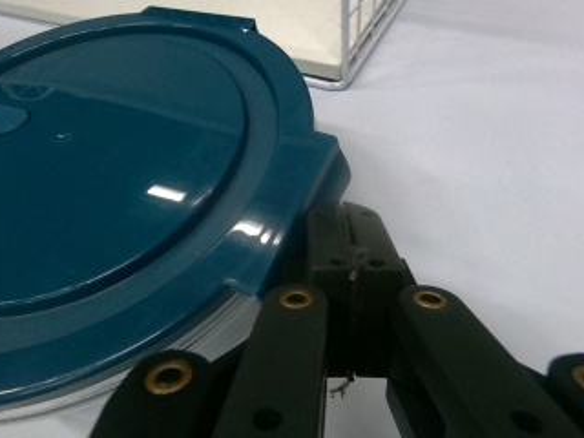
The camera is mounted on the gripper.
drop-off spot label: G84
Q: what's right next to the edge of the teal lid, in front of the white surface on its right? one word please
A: gripper
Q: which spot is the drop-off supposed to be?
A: the drop-off spot is G84.
Q: Does pixel column 499, row 97 appear deeper in the image than pixel column 542, row 258? Return a boolean.
A: True
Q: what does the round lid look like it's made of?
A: shiny plastic
Q: Give the 3D distance separating pixel column 451, row 278 and the lid at column 97, row 183. No need to be exact.
A: 0.13 m.
Q: the lid at column 97, row 183 or pixel column 384, row 298 nearer to camera
A: Pixel column 384, row 298.
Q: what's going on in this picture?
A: a black robot gripper is up against the edge of a round container with a dark teal lid, on a white surface with part of a white wire rack behind.
